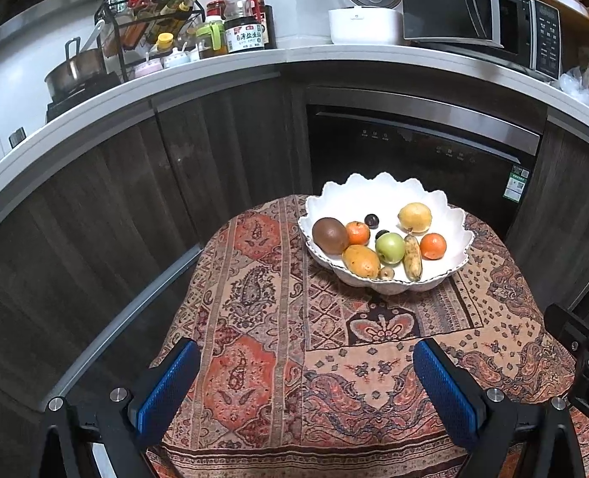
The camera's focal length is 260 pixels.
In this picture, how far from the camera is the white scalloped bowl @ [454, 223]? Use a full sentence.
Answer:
The estimated depth of the white scalloped bowl @ [454, 223] from the camera is 15.4 in.
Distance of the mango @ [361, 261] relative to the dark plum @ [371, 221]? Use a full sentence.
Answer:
The real-world distance between the dark plum @ [371, 221] and the mango @ [361, 261] is approximately 4.9 in.
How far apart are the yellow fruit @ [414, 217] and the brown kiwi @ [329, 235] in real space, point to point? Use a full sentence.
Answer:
The estimated distance from the brown kiwi @ [329, 235] to the yellow fruit @ [414, 217] is 6.4 in.
